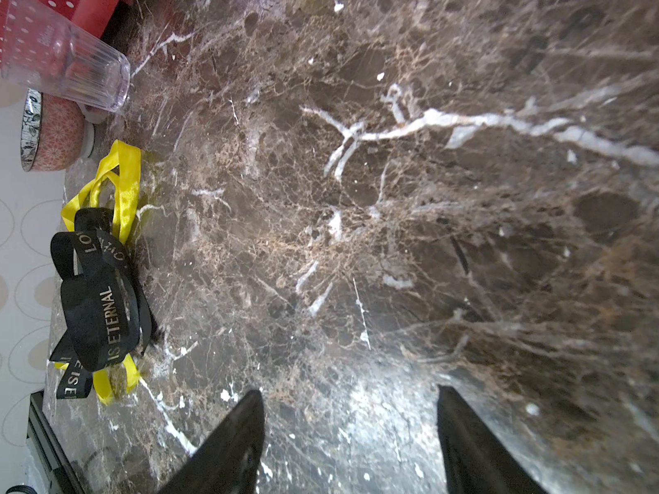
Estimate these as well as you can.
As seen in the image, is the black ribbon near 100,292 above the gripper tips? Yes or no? yes
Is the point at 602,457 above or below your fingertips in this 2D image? below
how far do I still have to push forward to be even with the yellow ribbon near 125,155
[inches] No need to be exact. 9 in
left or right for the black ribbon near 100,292 left
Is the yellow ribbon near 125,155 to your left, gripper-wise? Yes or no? yes
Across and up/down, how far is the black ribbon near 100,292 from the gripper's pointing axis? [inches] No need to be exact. left by 11 in; down by 4 in
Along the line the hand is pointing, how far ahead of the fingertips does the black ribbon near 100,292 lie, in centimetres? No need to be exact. 19 cm
